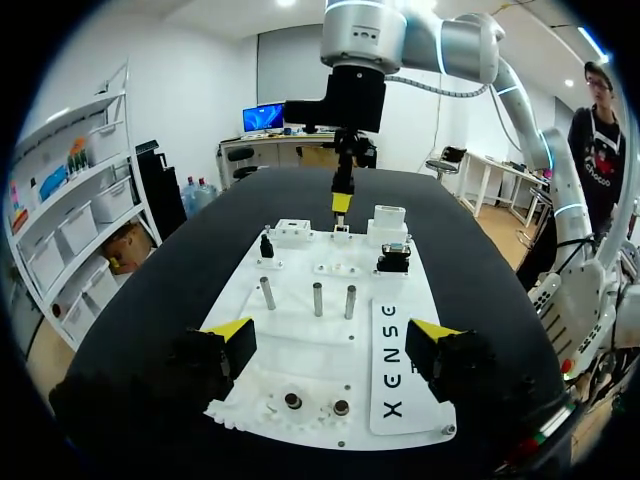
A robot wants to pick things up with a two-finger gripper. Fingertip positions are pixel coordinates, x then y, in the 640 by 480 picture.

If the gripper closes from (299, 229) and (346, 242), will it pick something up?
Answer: No

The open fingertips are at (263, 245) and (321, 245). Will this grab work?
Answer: No

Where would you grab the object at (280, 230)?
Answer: [[267, 232], [320, 231]]

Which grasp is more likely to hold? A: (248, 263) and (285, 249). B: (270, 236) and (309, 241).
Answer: A

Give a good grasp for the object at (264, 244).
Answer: [[254, 259], [281, 253]]

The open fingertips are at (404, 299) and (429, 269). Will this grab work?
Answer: No

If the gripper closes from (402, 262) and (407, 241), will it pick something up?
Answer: No

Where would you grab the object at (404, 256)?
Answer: [[364, 276], [414, 259]]

